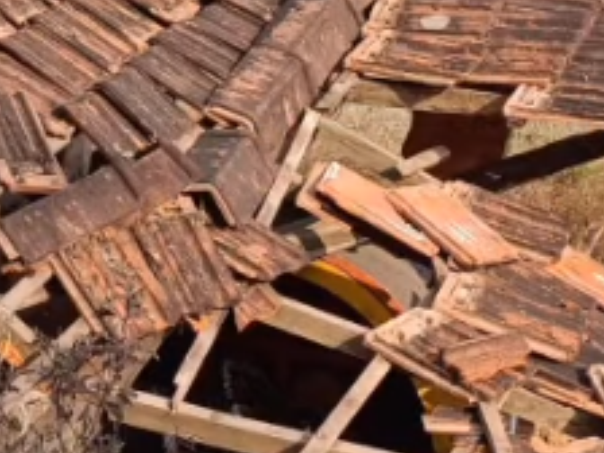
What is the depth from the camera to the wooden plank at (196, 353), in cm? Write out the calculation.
Edges: (216, 311), (174, 407)
Physical span across the line of sight: about 40.3 cm
Span in the image = sqrt((216 - 174)^2 + (407 - 311)^2) = 105 px
Focal length: about 1310 px
Distance from the camera = focal length * physical span / span in the image = 1310 * 40.3 / 105 = 502.8 cm
